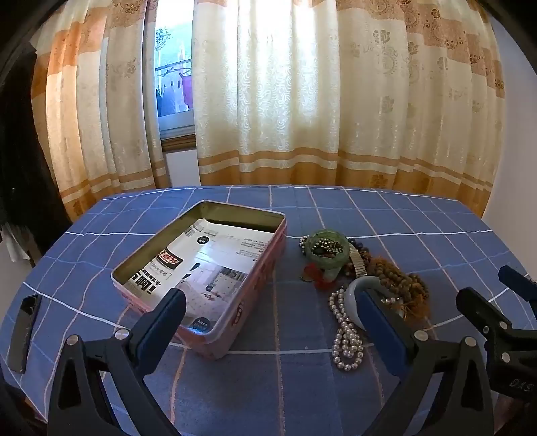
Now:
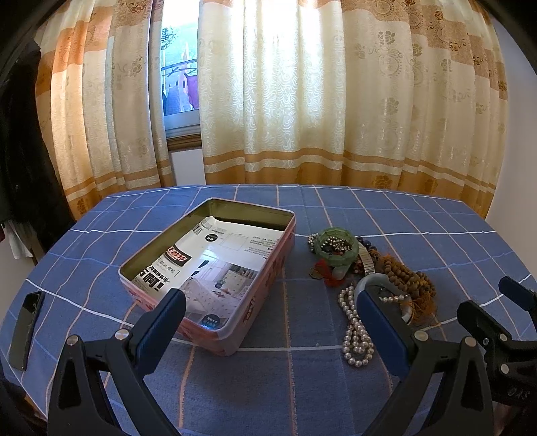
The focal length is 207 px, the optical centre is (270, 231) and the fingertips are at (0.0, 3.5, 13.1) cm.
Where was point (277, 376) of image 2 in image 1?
[266, 380]
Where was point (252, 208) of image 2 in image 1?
[243, 210]
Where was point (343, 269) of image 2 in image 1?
[334, 271]
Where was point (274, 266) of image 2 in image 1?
[263, 269]
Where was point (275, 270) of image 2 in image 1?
[264, 273]
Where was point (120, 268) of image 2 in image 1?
[113, 271]
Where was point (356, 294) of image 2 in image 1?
[346, 296]
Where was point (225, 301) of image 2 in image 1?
[215, 303]
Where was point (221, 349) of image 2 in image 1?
[210, 352]
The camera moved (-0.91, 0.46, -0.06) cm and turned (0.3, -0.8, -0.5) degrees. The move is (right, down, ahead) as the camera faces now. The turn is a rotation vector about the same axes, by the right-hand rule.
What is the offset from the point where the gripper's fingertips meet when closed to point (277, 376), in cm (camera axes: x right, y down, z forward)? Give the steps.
In image 1: (266, 380)
Lens distortion: too large to triangulate
Depth by eye ~ 14.5 cm
Right of the camera ~ 0.6 cm
Down from the camera ~ 12.5 cm
From the fingertips = (right, down, depth) - fingertips = (0.6, 12.5, 14.5) - (0.0, 3.5, 13.1) = (0.6, 9.0, 1.4) cm
Between the fingers? no
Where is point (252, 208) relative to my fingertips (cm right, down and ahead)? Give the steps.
In image 1: (243, 210)
Lens distortion: small
Corrected for the turn = (243, 210) rotated by (-0.3, 0.8, 0.5) degrees = (246, 211)
Parallax in x = 246 - 252 = -6 px, too small to triangulate
Depth by eye ~ 31.1 cm
Right of the camera = (x - centre x) * depth / focal length = (252 - 270) * 31.1 / 207 = -2.7 cm
Down from the camera = (y - centre y) * depth / focal length = (208 - 231) * 31.1 / 207 = -3.5 cm
From the fingertips = (right, down, depth) - fingertips = (-2.7, -3.5, 31.1) - (0.0, 3.5, 13.1) = (-2.7, -7.0, 18.0) cm
Between the fingers? no
